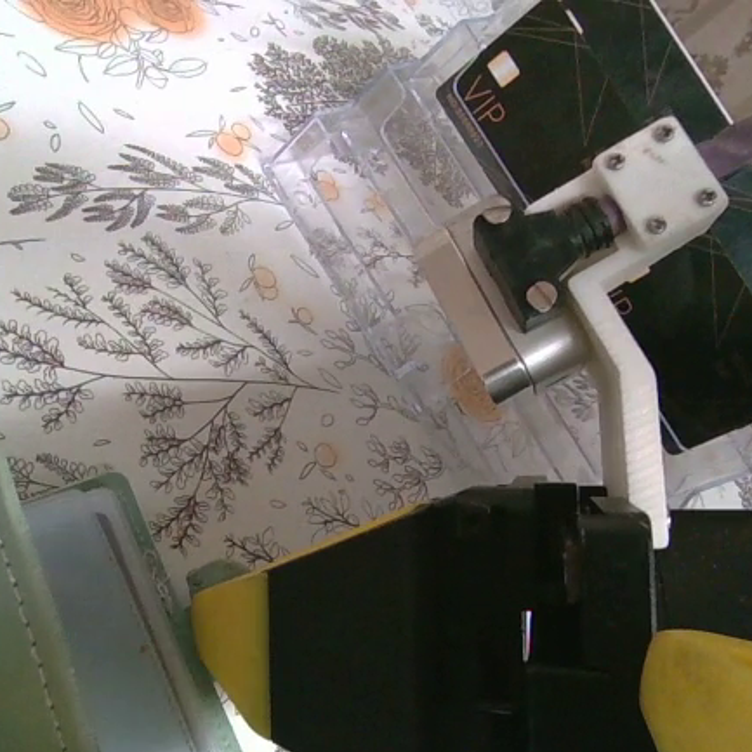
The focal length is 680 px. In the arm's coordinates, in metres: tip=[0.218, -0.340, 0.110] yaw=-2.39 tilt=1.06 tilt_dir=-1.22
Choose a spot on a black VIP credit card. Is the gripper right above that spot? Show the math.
Black VIP credit card: at (738, 320)
Going straight down, the gripper lands at: (94, 712)
Error right in the picture: about 0.191 m
Error up in the picture: about 0.133 m
Picture right, in the arm's axes = (cos(yaw), sin(yaw)) = (cos(-2.39), sin(-2.39)) = (-0.731, -0.683)
Picture up, in the arm's axes = (-sin(yaw), cos(yaw)) = (0.683, -0.731)
Move = error right * picture right + error up * picture up = 0.191 * (-0.731, -0.683) + 0.133 * (0.683, -0.731) = (-0.049, -0.228) m
Target = tip + move = (0.218, -0.340) + (-0.049, -0.228) = (0.169, -0.568) m
Length of the move = sqrt((-0.049)^2 + (-0.228)^2) = 0.233 m
Lined up (within 0.02 m)? 0.233 >= 0.02, so no
